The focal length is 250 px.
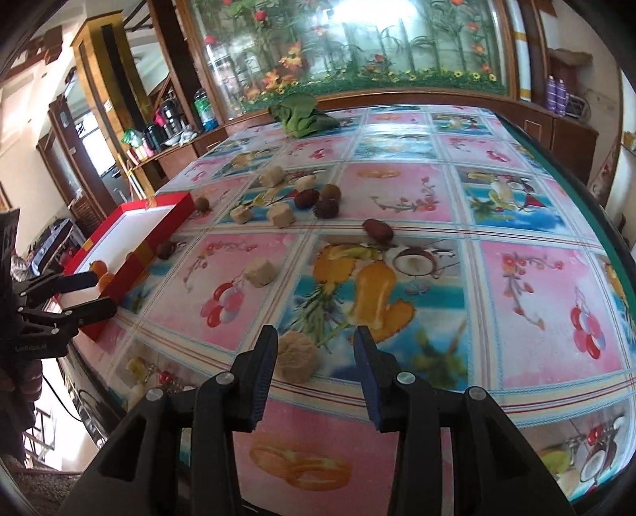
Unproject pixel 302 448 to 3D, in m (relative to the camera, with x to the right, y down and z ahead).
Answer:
(-0.007, 0.094, 0.102)

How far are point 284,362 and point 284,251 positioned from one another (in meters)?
0.114

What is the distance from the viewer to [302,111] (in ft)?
1.425

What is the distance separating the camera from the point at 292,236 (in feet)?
0.758

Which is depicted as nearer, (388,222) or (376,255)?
(376,255)

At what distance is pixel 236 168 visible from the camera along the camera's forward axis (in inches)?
17.02

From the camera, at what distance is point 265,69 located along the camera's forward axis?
1067 mm

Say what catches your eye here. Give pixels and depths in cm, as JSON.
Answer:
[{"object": "beige chunk", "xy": [297, 357], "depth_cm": 12.8}]

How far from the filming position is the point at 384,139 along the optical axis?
0.373 m

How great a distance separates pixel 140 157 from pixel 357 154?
81.98 inches

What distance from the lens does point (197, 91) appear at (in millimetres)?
1149

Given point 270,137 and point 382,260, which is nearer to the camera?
point 382,260

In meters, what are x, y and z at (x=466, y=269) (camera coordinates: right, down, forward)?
(0.112, 0.001, 0.157)

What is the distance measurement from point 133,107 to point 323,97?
5.813 ft

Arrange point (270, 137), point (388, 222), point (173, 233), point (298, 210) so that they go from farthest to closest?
point (270, 137) > point (173, 233) > point (298, 210) > point (388, 222)

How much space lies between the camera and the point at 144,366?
15.8cm

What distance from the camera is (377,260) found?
185mm

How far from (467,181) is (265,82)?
1422 mm
